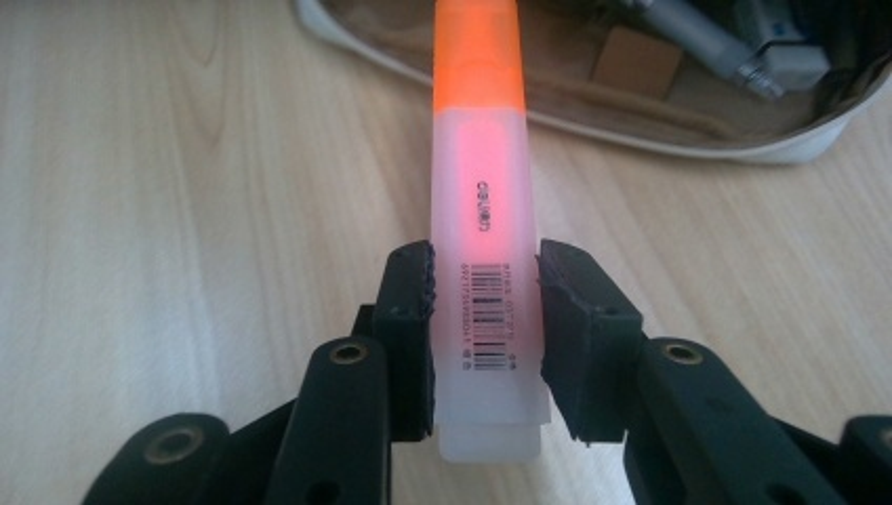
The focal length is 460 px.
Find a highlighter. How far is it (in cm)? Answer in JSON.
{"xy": [491, 394], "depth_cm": 8.0}
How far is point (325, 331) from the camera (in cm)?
14.0
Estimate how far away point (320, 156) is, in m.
0.165
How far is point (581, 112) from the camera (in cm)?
15.9
